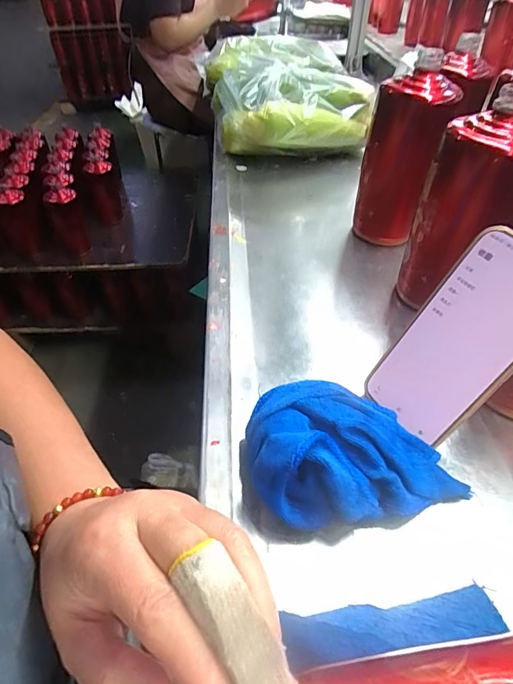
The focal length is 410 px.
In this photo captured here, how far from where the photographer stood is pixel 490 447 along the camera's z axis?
32.0 centimetres

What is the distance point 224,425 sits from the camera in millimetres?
326

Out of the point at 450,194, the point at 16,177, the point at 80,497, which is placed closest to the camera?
the point at 80,497

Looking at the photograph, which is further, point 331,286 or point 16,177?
point 16,177

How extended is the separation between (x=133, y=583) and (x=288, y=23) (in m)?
1.545

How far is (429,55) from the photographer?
40.9 cm

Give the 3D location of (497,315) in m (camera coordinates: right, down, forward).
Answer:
(0.159, -0.017, 0.274)

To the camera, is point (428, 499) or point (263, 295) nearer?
point (428, 499)

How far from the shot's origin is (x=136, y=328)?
1.234 meters

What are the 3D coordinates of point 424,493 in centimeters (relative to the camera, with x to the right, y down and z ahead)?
(11.4, 10.2, 28.0)

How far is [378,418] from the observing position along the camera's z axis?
29.4 cm

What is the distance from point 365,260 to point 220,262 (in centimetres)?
17.6

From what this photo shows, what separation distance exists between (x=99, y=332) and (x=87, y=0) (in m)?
1.723

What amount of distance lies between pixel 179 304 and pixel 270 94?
0.655 metres

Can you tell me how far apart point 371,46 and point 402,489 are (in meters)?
1.191

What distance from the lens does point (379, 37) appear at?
43.52 inches

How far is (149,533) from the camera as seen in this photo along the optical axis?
0.174m

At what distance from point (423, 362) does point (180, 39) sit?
4.621ft

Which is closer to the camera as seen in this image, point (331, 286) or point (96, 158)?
point (331, 286)

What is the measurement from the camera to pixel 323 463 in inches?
10.01

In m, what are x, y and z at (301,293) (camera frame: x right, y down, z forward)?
(0.049, -0.053, 0.454)

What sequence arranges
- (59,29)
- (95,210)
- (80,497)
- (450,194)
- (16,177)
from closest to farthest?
(80,497), (450,194), (16,177), (95,210), (59,29)

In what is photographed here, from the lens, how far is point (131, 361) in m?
1.255
